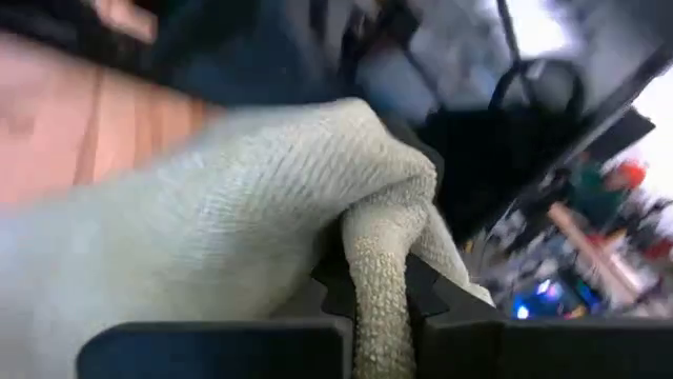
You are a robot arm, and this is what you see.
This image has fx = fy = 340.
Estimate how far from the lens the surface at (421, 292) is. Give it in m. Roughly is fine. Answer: 0.07 metres
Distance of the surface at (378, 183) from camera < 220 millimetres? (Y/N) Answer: Y
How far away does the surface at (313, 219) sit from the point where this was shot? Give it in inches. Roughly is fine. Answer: 4 inches
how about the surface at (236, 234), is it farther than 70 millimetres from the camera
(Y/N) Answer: Y
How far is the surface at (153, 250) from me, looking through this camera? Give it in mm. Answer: 110 millimetres
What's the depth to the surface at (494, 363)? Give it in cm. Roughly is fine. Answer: 4 centimetres
